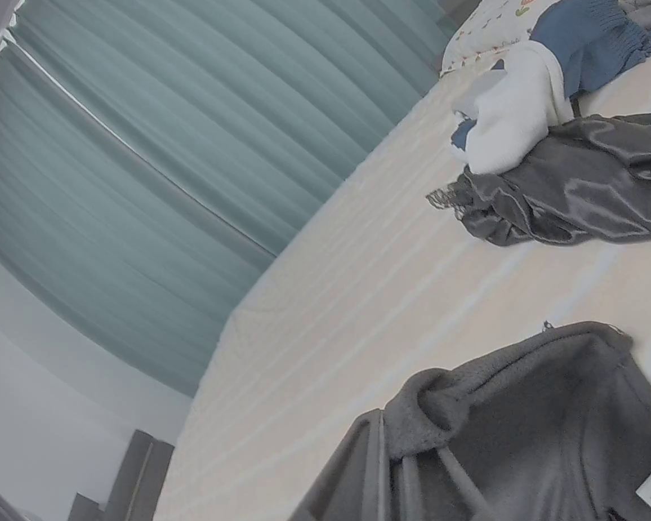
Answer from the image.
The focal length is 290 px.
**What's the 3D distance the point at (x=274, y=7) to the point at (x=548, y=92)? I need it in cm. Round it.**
147 centimeters.

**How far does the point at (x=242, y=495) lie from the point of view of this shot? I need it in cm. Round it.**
39 centimeters.

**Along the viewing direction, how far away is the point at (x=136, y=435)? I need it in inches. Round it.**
72 inches.

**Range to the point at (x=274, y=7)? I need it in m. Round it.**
1.14 meters.

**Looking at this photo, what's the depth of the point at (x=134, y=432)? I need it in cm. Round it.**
183 centimeters.

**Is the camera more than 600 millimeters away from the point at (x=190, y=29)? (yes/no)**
Yes.

